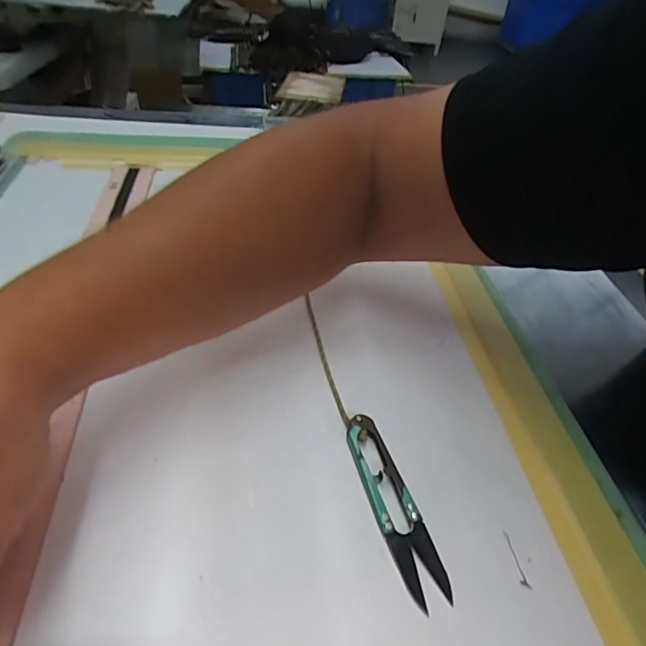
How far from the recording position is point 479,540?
0.254 meters

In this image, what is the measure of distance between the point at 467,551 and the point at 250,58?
194.3 cm

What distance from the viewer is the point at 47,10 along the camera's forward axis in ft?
3.775

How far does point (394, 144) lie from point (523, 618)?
0.259 m

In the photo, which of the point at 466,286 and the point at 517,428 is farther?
the point at 466,286

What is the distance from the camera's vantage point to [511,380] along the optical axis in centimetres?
34.5

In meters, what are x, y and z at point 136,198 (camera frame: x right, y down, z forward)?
(-0.215, -0.144, 0.555)

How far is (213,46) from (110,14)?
0.976 meters

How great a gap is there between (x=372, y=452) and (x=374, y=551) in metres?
0.055

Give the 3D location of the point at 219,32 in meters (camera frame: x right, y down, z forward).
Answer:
(-0.454, -1.272, 2.105)

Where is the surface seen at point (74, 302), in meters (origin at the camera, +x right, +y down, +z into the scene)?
(-0.109, -0.009, 0.210)

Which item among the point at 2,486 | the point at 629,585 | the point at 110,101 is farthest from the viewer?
the point at 110,101

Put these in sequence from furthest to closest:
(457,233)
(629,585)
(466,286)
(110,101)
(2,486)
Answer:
(110,101) → (466,286) → (457,233) → (629,585) → (2,486)

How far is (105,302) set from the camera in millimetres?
218

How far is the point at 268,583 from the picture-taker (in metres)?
0.232

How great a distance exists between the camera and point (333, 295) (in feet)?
1.271

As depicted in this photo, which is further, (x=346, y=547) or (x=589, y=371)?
(x=589, y=371)

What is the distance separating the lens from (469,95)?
10.83 inches

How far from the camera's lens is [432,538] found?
0.820 feet

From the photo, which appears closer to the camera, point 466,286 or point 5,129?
point 466,286

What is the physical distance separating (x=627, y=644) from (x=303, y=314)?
0.263 meters

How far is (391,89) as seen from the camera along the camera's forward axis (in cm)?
207.4

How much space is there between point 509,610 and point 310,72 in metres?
1.875
